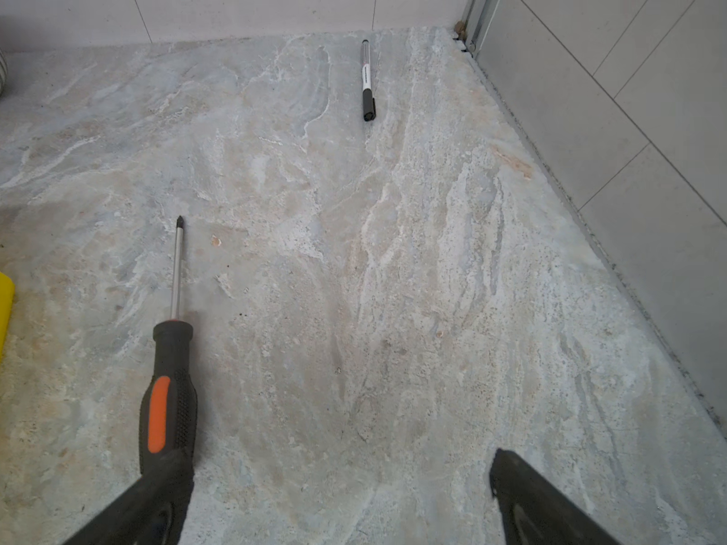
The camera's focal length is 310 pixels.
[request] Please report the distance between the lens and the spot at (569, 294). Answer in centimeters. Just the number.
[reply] 26.6
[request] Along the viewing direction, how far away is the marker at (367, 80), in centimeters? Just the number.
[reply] 36.9
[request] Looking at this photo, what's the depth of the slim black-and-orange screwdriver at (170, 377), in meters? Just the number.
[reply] 0.180
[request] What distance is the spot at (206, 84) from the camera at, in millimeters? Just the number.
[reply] 355
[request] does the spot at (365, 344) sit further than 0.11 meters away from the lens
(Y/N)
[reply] Y
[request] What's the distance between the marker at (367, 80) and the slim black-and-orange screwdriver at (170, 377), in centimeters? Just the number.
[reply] 35.4
